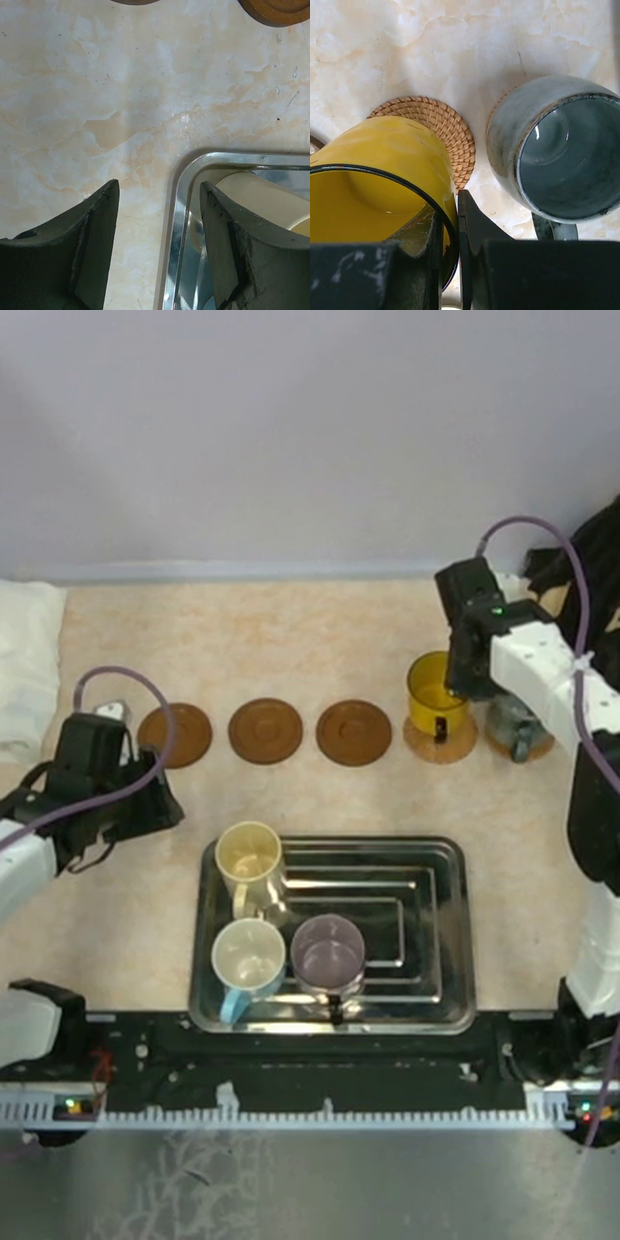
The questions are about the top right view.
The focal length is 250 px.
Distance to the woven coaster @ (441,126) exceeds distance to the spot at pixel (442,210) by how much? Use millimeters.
124 mm
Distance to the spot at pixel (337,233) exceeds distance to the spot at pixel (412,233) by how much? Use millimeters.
62 mm
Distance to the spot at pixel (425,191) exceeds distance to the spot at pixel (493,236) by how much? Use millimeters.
22 mm
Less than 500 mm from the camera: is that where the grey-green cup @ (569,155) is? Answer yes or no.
Yes
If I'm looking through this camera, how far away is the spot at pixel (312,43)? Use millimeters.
202 mm
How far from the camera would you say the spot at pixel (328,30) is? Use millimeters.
200 mm
